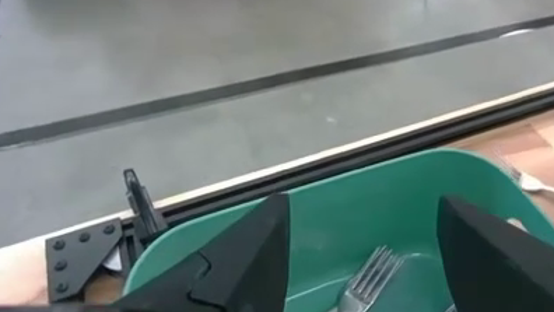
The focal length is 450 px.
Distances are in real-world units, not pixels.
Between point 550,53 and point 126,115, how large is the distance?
1881mm

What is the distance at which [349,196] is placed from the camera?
342 mm

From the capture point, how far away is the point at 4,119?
175.4 cm

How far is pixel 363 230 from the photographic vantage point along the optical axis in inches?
14.65

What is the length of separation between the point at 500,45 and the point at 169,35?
5.038 ft

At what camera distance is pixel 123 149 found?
5.393 ft

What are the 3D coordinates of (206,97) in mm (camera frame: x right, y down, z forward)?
(-272, -232, 1811)

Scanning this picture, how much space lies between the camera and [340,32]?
2103 millimetres

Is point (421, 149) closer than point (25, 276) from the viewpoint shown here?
No

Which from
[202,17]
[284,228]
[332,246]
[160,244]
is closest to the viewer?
[284,228]

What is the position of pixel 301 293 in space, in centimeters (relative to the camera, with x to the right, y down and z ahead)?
(2.2, 11.6, 38.9)

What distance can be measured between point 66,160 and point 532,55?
1.988 m

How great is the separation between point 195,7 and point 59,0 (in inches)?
25.73

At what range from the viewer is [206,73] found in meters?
1.908

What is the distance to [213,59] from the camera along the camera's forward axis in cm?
197.2

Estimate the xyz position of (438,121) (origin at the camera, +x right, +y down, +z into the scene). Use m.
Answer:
(0.188, -0.041, 0.510)

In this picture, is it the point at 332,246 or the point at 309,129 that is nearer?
the point at 332,246

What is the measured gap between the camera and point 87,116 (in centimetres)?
175.0

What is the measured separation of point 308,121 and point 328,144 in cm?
14.5

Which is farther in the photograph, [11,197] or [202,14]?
[202,14]

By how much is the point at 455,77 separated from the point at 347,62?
470mm

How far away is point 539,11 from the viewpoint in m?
2.222

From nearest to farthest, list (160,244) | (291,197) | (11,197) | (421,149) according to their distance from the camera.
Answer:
(160,244)
(291,197)
(421,149)
(11,197)
